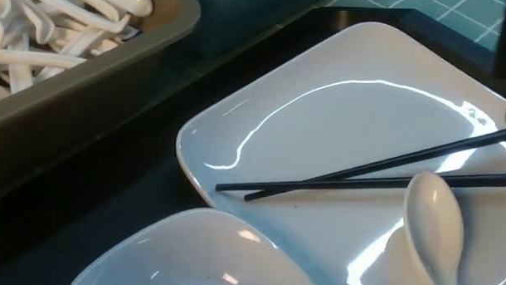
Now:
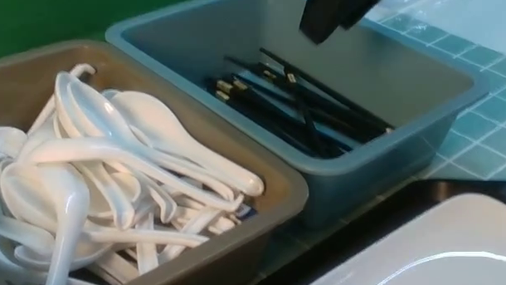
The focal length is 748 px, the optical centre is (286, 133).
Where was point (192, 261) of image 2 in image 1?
[69, 81]
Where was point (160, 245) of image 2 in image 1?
[36, 67]
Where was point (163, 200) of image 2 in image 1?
[39, 19]
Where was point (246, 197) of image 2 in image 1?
[133, 17]
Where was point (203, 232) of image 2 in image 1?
[84, 54]
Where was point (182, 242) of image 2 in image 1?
[60, 64]
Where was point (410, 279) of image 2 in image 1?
[305, 107]
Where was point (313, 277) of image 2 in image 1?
[206, 104]
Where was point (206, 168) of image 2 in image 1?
out of view
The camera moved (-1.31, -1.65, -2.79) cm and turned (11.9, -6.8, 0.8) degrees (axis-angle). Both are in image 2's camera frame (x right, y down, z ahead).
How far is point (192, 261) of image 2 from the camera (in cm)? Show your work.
In image 1: (69, 81)
Lens distortion: small
With the camera's turn undone = (69, 81) rotated by (-11.9, 6.8, -0.8) degrees = (162, 239)
Shift in x = 162 − 192 = -30 px
Pixels from centre = 162 − 286 = -124 px
Depth = (focal length × move right − pixels from centre × move ahead) / shift = (748 × (-1.31) − (-124) × (-2.79)) / (-30) = (-979.88 − 345.96) / (-30) = -1325.84 / (-30) = 44.2 cm
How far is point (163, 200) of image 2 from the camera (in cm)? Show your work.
In image 1: (39, 19)
Lens distortion: small
With the camera's turn undone = (39, 19) rotated by (-11.9, 6.8, -0.8) degrees = (136, 179)
Shift in x = 136 − 163 = -27 px
Pixels from centre = 136 − 286 = -150 px
Depth = (focal length × move right − pixels from centre × move ahead) / shift = (748 × (-1.31) − (-150) × (-2.79)) / (-27) = (-979.88 − 418.5) / (-27) = -1398.38 / (-27) = 51.8 cm
